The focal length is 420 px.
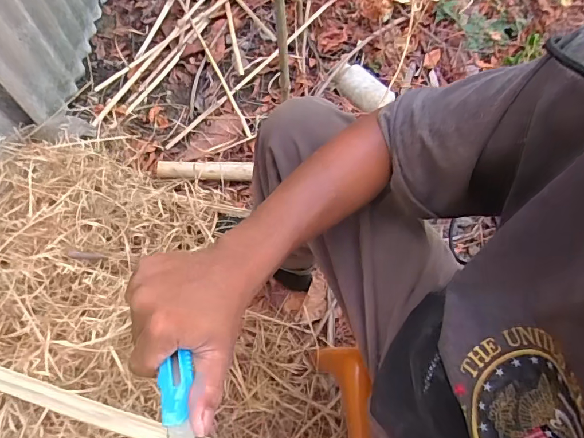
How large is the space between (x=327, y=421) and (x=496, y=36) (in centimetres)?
110.7

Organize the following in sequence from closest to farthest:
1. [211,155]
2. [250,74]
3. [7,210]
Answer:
[7,210] < [211,155] < [250,74]

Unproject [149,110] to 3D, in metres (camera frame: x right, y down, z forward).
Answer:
(-0.355, -0.270, 1.041)

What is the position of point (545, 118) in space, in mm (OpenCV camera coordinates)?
(165, -65, 271)

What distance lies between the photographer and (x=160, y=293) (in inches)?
11.53

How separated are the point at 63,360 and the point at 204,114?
0.640m

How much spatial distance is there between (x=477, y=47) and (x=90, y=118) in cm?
103.3

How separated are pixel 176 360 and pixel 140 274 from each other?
68 mm

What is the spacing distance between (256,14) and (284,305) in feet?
2.717

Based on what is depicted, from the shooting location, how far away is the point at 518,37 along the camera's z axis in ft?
3.860

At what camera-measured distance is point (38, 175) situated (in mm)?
803

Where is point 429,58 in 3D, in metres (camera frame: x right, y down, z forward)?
(0.381, -0.443, 1.154)

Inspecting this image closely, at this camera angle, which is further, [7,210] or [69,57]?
[69,57]

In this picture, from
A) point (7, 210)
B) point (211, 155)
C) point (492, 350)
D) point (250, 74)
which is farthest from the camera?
point (250, 74)

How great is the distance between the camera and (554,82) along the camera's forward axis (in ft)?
0.874

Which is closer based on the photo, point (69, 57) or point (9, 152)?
point (9, 152)

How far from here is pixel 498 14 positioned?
3.948ft

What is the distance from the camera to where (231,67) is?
110.3cm

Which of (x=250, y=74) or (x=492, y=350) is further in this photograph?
(x=250, y=74)

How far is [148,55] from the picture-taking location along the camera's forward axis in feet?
3.612

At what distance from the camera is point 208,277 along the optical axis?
1.031ft

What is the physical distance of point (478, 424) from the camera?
361mm

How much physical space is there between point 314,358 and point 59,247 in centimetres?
47.9
